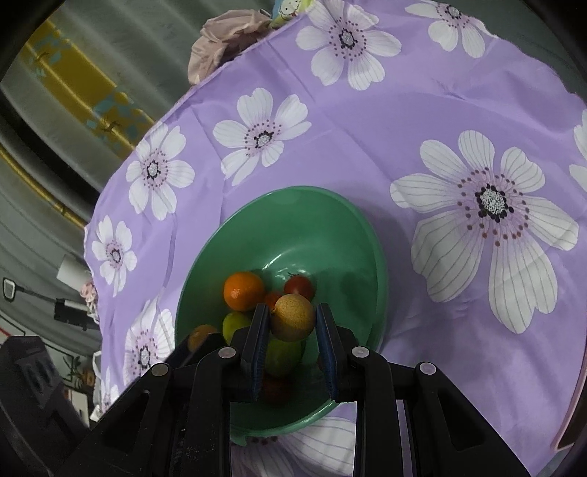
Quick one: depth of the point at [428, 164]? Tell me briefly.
Somewhere near 9.1 inches.
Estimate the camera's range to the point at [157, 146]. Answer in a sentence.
It's 18.5 inches away.
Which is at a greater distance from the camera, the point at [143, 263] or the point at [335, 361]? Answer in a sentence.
That's the point at [143, 263].
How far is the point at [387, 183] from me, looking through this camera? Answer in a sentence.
I'd say 9.6 inches.
